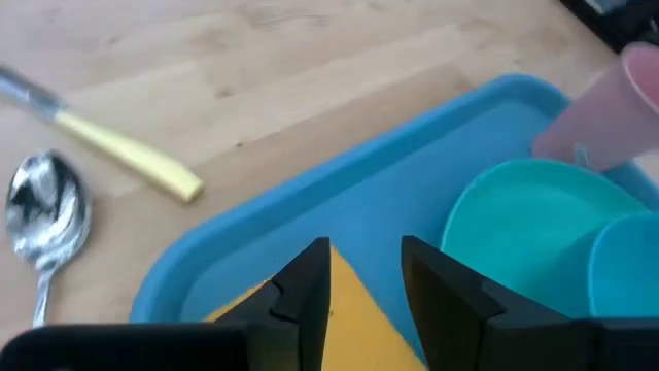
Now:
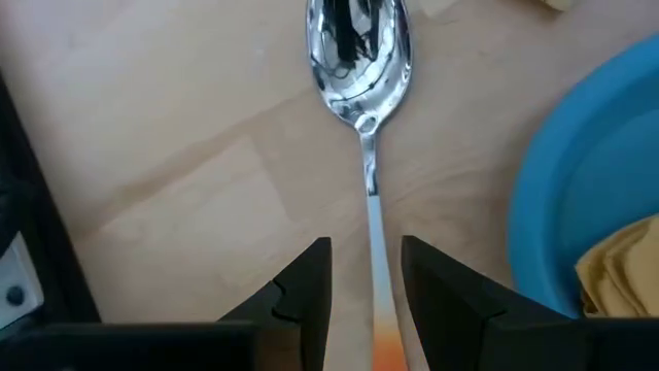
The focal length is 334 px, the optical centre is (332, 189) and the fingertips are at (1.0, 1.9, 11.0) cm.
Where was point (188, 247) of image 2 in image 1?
out of view
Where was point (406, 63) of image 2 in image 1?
[81, 226]
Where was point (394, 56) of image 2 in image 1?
[73, 221]
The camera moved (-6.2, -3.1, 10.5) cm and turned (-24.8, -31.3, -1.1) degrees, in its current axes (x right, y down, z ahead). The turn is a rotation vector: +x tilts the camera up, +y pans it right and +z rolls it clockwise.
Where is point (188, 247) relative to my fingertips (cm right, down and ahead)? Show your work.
Same point in image 1: out of view, so can't triangulate
Estimated depth: about 16.4 cm
Right of the camera = (x - centre x) * depth / focal length = (188 - 332) * 16.4 / 334 = -7.1 cm
Down from the camera = (y - centre y) * depth / focal length = (247 - 189) * 16.4 / 334 = 2.8 cm
From the fingertips = (right, down, depth) - fingertips = (-7.1, 2.8, 16.4) - (1.0, 1.9, 11.0) = (-8.1, 0.9, 5.4) cm
Between the fingers? no
